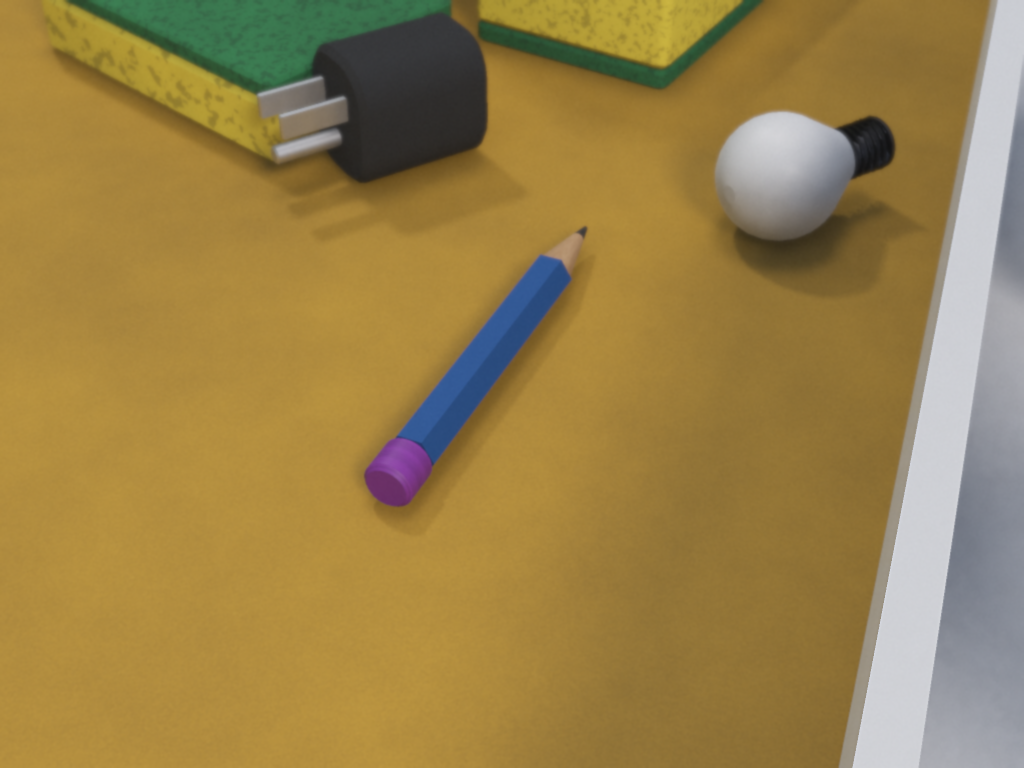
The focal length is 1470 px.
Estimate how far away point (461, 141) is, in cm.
38.5
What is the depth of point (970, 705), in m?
0.249
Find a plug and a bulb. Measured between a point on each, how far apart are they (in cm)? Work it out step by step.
Plug: pixel (386, 99), depth: about 36.5 cm
Bulb: pixel (795, 170), depth: about 34.2 cm
Difference across the image: about 10.0 cm
Depth difference = 36.5 - 34.2 = 2.3 cm
Straight-line distance = sqrt(difference across the image^2 + depth difference^2) = sqrt(10.0^2 + 2.3^2) = 10.3 cm
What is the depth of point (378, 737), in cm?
24.7
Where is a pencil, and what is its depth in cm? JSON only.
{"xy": [470, 378], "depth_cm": 30.6}
